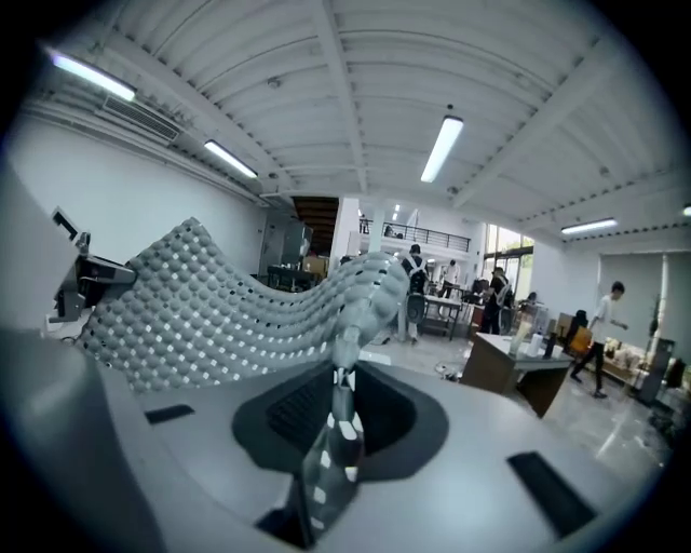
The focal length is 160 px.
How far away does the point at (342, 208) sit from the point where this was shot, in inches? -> 136.5 inches.
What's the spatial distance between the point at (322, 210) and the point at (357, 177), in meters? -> 1.450 meters.
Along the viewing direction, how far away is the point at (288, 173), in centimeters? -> 290.4 centimeters.
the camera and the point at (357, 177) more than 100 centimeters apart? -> Yes.
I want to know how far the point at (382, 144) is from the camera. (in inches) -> 72.0 inches.
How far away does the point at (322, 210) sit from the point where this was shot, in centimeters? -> 399.4 centimeters.
